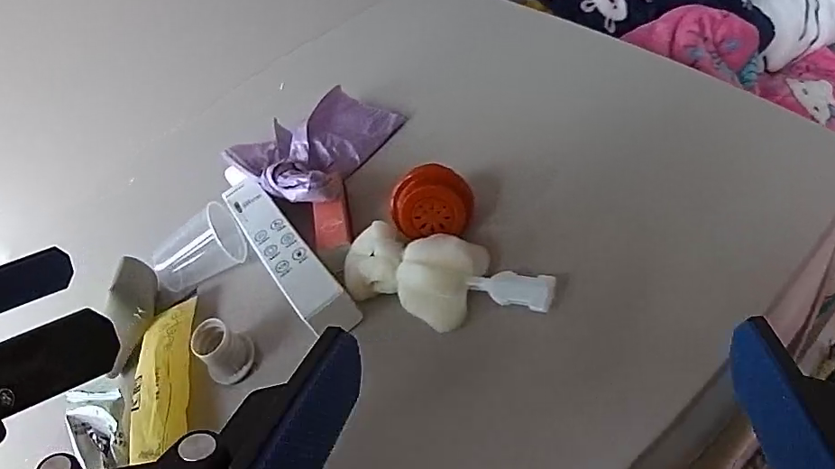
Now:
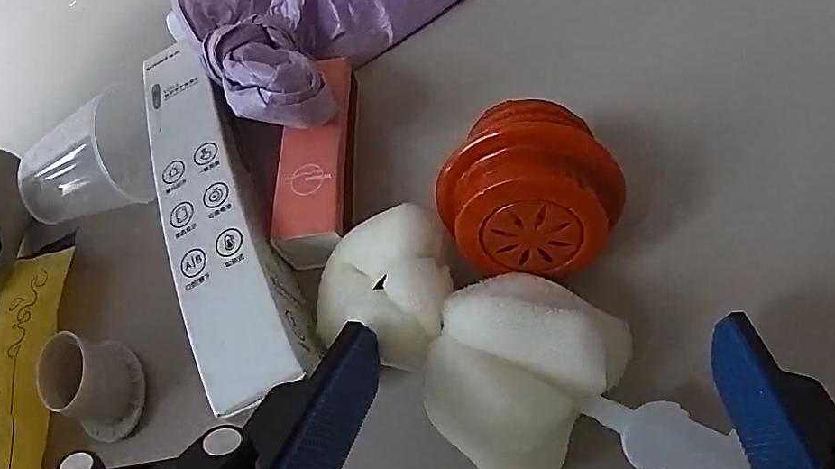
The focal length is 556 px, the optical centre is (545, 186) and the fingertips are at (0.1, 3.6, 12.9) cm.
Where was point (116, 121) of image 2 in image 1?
[219, 219]
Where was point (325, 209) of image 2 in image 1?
[342, 235]
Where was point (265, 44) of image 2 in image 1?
[295, 170]
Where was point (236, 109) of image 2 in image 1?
[291, 198]
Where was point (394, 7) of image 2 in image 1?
[356, 144]
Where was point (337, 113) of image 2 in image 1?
[339, 195]
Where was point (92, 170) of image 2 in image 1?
[208, 247]
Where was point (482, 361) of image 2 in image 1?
[418, 267]
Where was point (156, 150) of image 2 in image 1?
[246, 229]
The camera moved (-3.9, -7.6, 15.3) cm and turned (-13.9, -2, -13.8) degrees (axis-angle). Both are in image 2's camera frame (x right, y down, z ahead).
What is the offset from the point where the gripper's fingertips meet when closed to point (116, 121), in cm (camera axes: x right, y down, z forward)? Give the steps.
In image 1: (219, 219)
Lens distortion: too large to triangulate
Estimated depth ≈ 14.7 cm
Right of the camera ≈ -14.7 cm
Down from the camera ≈ -2.2 cm
Offset = (right, down, depth) − fingertips = (-14.7, -2.2, 14.7) − (0.1, 3.6, 12.9) = (-14.8, -5.8, 1.8) cm
Between the fingers? no
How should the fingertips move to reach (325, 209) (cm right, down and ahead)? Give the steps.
In image 1: (342, 235)
Lens distortion: small
Without the rotation = (342, 235) rotated by (13.9, 2, 13.8) degrees = (371, 53)
Shift in y = 53 − 209 = -156 px
Pixels from centre = 53 − 186 = -133 px
Depth = (focal length × move down − pixels from centre × move ahead) / shift = (556 × (-7.6) − (-133) × 15.3) / (-156) = (-4225.6 − (-2034.9)) / (-156) = -2190.7 / (-156) = 14.0 cm
Right of the camera ≈ -5.9 cm
Down from the camera ≈ 0.6 cm
Offset = (right, down, depth) − fingertips = (-5.9, 0.6, 14.0) − (0.1, 3.6, 12.9) = (-6.0, -3.0, 1.1) cm
Between the fingers? no
